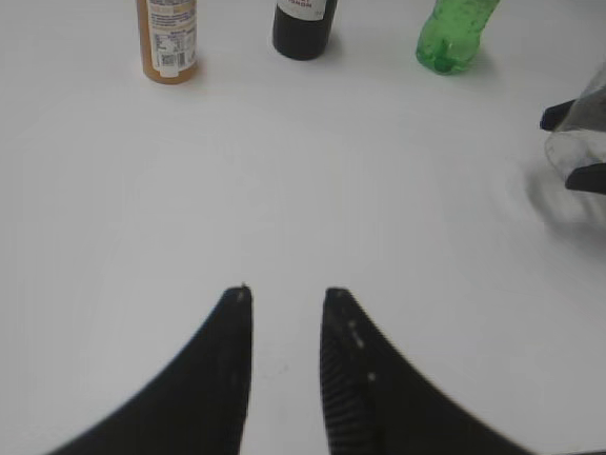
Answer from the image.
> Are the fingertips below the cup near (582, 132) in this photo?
Yes.
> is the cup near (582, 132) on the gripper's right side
yes
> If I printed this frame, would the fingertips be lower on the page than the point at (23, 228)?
Yes.
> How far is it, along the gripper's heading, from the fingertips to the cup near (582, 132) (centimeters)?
24.9 cm ahead.
